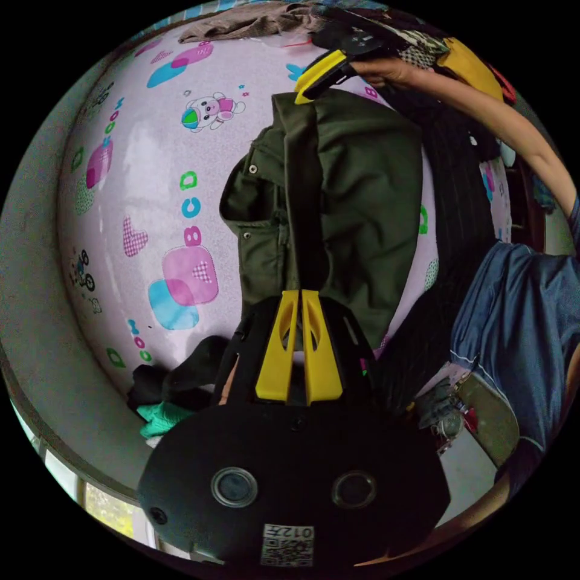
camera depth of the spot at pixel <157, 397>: 13 inches
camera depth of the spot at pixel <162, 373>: 16 inches
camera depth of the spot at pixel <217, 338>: 15 inches
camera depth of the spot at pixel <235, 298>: 15 inches
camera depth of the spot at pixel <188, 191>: 11 inches
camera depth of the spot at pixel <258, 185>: 10 inches
